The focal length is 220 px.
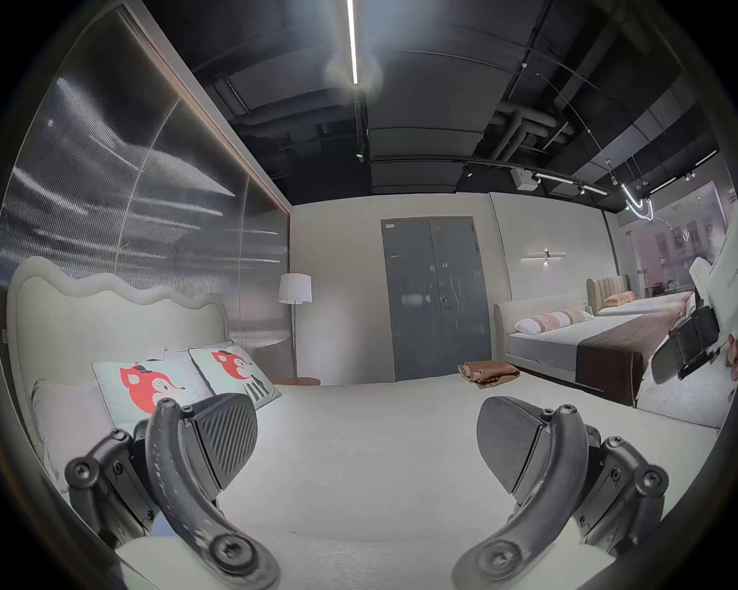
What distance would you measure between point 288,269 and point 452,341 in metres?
2.60

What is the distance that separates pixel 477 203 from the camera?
10.259 ft

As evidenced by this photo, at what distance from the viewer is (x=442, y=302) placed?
2.98 m

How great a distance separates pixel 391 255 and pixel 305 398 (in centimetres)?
238.1

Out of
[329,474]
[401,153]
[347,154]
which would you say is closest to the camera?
[329,474]

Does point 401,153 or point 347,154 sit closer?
point 401,153

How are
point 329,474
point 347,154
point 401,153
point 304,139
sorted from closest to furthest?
point 329,474 < point 401,153 < point 304,139 < point 347,154

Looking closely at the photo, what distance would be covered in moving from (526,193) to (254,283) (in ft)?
15.40

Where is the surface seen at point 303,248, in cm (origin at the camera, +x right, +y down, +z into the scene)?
(-97.8, -68.8, 312.0)

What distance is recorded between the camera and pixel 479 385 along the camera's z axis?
997 millimetres

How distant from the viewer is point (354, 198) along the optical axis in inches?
125.83

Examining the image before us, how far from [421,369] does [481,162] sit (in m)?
2.97

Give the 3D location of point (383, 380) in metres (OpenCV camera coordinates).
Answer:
(0.191, 1.189, 2.856)

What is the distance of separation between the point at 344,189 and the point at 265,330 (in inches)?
94.89

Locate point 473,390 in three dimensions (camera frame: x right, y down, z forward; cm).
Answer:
(52.2, 48.1, 95.0)

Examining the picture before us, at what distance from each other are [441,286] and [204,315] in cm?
281.2

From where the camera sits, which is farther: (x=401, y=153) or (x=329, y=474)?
(x=401, y=153)

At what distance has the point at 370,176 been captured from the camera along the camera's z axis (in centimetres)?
286.2

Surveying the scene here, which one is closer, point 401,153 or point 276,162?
point 401,153

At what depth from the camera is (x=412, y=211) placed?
3141 mm

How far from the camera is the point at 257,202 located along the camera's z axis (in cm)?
217.7

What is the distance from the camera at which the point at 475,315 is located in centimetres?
294.9

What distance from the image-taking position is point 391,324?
295.3cm
